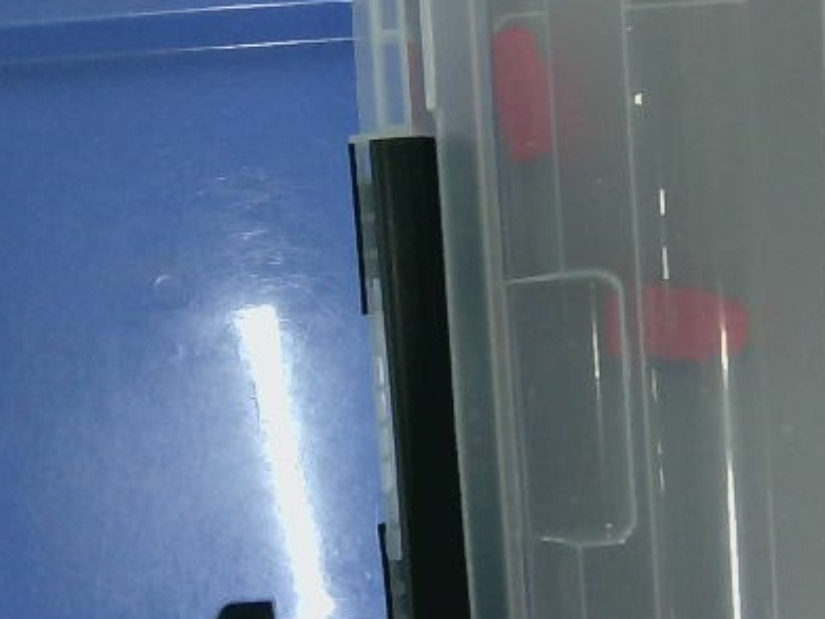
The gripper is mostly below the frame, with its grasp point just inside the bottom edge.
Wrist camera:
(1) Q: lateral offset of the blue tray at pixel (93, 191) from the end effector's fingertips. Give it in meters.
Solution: Something like 0.206 m to the left.
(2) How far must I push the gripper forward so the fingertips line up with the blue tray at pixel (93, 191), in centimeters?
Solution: The blue tray at pixel (93, 191): 30.7 cm.
